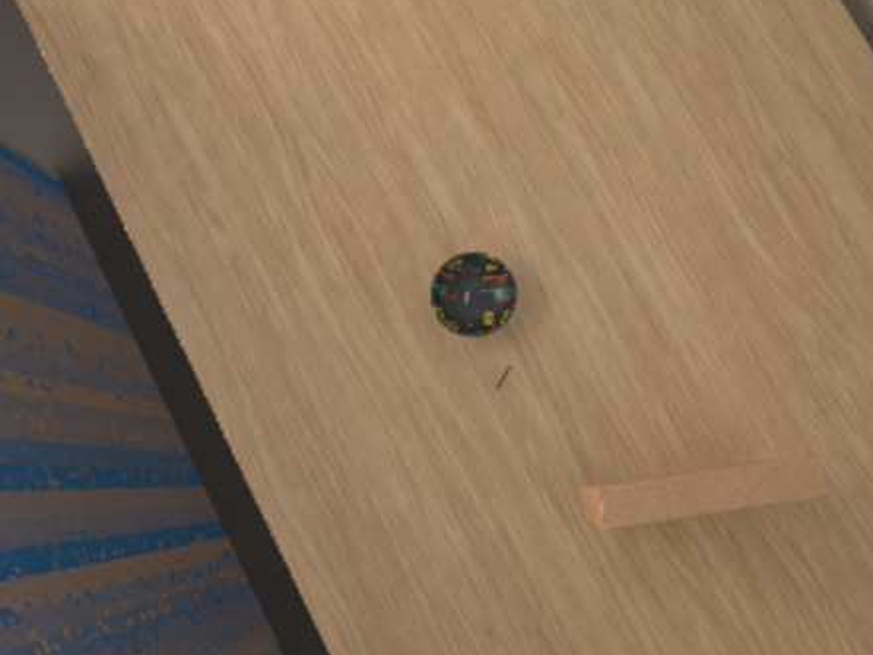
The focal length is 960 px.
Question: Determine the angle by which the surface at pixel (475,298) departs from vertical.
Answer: approximately 90 deg

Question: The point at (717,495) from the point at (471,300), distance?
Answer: approximately 0.35 meters

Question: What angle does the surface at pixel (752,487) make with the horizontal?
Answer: approximately 0 deg

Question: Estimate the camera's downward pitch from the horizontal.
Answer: approximately 80 deg

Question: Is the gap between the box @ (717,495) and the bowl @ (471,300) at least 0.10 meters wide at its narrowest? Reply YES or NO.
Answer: YES

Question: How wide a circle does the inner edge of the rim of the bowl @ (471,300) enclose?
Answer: approximately 0.08 meters

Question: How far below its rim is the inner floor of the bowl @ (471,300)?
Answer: approximately 0.02 meters

